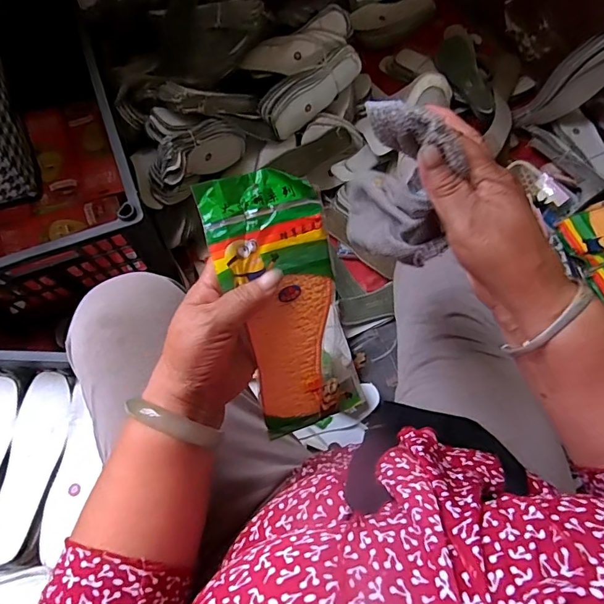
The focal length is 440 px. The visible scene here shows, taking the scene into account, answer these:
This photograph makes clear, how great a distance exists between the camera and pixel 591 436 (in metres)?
0.281

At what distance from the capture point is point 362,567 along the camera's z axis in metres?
0.217

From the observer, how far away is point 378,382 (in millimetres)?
834

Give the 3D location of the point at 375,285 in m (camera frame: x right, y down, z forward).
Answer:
(0.150, -0.034, 0.904)

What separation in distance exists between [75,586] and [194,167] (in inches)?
28.51

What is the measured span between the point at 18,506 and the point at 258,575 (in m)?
0.483

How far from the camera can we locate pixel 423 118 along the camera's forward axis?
0.266 meters

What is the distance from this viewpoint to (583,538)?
21.2cm

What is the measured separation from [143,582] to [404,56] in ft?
3.800

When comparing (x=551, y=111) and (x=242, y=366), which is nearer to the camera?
(x=242, y=366)

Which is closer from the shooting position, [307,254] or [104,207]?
[307,254]

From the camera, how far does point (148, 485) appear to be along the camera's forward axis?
0.286m

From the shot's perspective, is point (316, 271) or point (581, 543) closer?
point (581, 543)

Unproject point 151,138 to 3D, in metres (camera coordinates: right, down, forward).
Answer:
(-0.272, -0.295, 0.795)

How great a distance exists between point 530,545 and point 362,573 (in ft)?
0.267

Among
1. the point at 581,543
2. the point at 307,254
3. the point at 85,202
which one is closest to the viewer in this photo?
the point at 581,543

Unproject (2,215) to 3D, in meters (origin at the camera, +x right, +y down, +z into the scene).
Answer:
(-0.563, -0.163, 0.828)

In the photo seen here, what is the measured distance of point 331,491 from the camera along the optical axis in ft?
1.003

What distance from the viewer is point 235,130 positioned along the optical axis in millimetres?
861

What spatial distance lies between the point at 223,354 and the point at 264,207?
0.107 metres

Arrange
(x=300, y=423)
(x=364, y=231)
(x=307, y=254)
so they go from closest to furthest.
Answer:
(x=307, y=254), (x=300, y=423), (x=364, y=231)

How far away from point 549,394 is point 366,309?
1.890ft

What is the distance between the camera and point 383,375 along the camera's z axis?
0.836m
